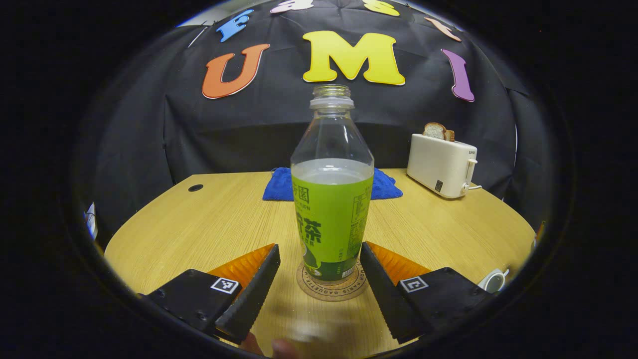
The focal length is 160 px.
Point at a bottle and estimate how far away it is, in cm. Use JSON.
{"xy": [331, 160], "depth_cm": 9.0}
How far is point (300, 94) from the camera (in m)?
0.41
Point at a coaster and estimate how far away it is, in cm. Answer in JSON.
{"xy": [340, 290], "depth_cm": 12.8}
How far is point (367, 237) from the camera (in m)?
0.21
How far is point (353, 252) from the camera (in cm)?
11.9
